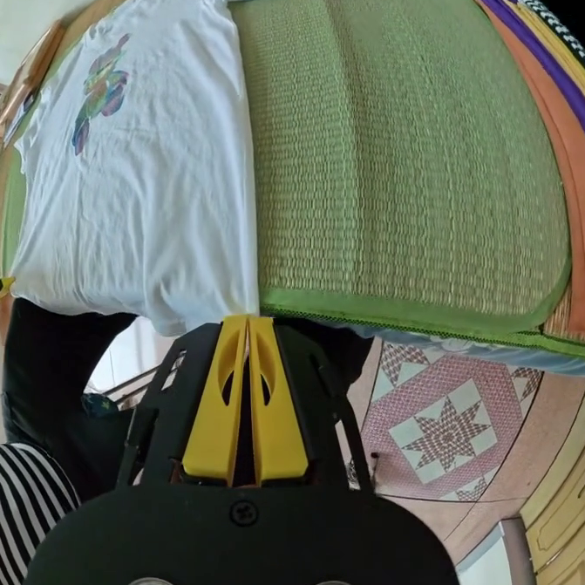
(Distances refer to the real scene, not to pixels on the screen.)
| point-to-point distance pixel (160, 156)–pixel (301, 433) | 27.4 cm |
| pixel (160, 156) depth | 21.2 cm |
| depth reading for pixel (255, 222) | 18.9 cm |
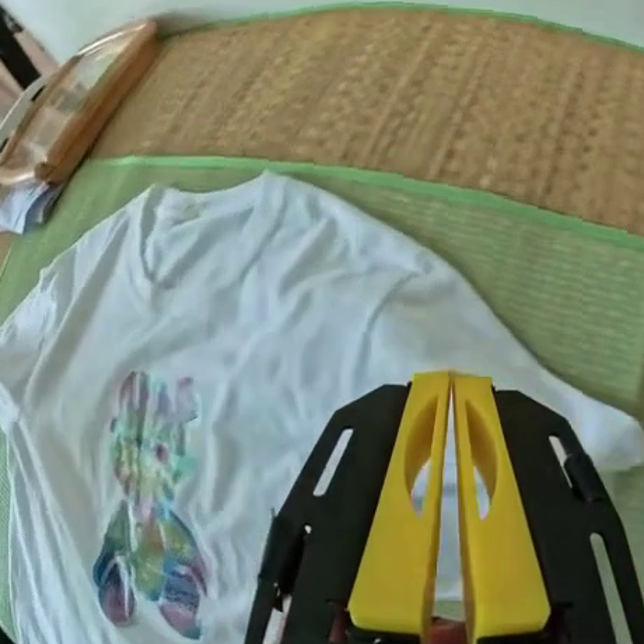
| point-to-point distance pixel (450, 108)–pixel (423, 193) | 10.1 cm |
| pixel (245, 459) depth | 30.1 cm |
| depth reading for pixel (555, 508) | 6.1 cm |
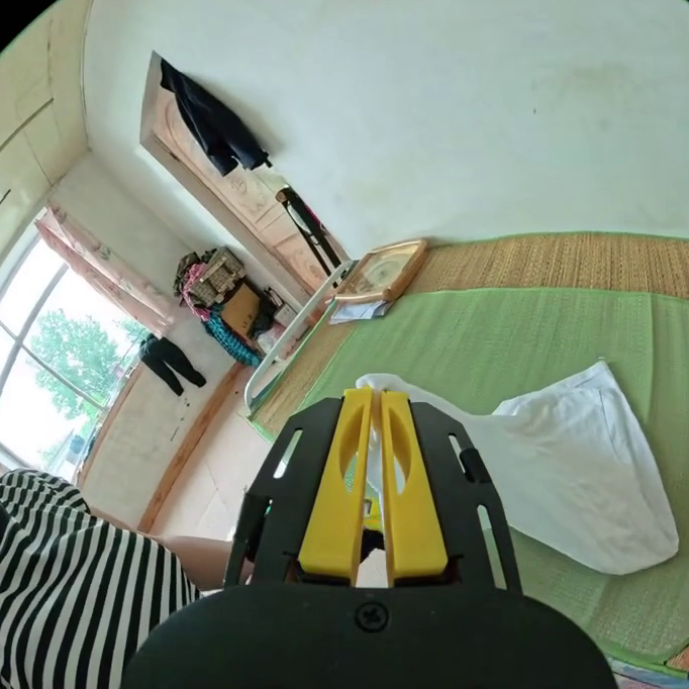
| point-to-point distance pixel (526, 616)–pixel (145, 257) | 341.7 cm |
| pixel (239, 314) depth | 250.8 cm |
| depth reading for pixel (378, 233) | 124.5 cm |
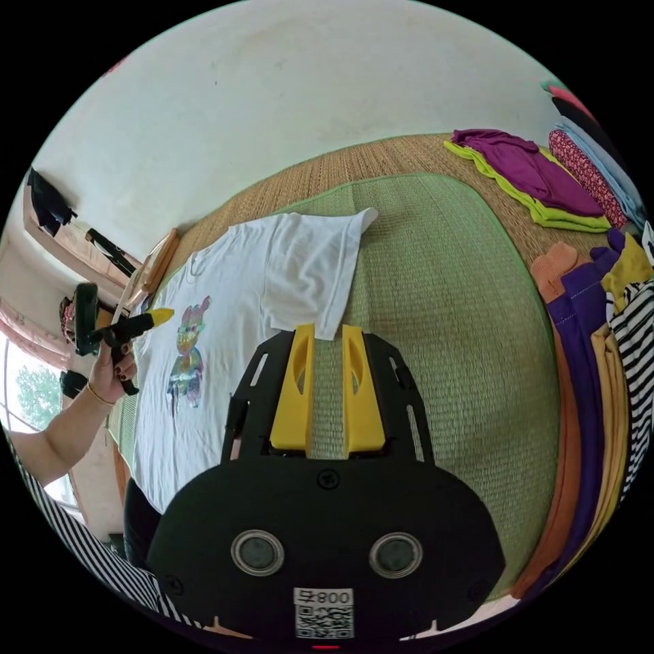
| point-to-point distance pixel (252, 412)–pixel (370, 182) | 40.7 cm |
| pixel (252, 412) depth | 6.7 cm |
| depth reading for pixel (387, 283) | 21.2 cm |
